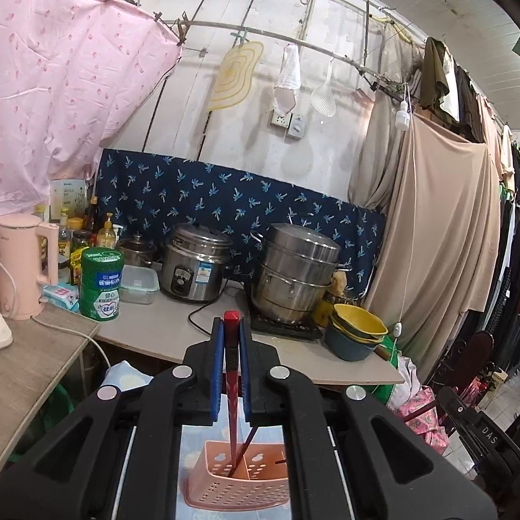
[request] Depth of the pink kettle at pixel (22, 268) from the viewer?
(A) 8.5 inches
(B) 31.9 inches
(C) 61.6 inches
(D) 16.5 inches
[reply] D
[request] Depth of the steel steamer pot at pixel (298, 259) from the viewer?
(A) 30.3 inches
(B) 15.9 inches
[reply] A
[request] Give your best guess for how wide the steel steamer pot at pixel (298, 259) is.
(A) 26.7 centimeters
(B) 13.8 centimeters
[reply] A
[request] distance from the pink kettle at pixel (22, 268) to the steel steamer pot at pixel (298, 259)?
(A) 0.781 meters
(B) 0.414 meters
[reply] A
